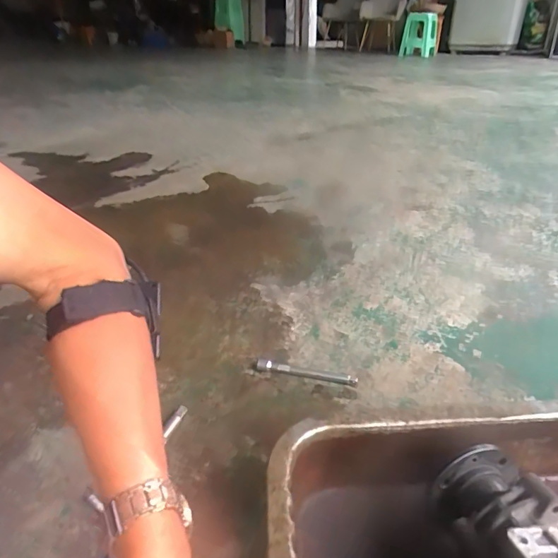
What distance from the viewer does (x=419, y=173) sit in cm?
143.5

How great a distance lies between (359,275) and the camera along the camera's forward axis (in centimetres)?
90.6

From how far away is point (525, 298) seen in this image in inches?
31.91

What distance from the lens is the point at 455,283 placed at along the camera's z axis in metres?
0.872

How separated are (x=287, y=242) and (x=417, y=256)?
309mm

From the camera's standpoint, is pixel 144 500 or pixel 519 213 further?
pixel 519 213

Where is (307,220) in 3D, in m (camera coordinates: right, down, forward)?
(0.072, -0.147, 1.109)

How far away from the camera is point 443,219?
3.717ft

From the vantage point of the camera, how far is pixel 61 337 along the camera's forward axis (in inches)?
11.54

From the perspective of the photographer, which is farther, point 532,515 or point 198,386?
point 198,386

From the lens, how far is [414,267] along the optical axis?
3.030 ft

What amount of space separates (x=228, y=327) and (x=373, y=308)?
266 millimetres

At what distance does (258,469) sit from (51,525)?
0.230 metres

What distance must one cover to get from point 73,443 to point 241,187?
3.269ft

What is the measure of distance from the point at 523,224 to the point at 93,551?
1.089 m

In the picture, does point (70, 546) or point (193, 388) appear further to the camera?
point (193, 388)

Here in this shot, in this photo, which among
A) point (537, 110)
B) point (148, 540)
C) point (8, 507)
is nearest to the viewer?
point (148, 540)

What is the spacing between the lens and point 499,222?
1.092 metres

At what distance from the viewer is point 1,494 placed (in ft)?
1.651

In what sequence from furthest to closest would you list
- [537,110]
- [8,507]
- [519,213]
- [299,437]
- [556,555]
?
1. [537,110]
2. [519,213]
3. [8,507]
4. [299,437]
5. [556,555]

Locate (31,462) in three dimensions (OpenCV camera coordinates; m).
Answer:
(-0.303, 0.224, 0.538)

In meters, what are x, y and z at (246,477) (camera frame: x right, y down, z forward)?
(-0.038, 0.235, 0.521)

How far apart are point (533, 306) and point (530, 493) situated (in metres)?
0.514
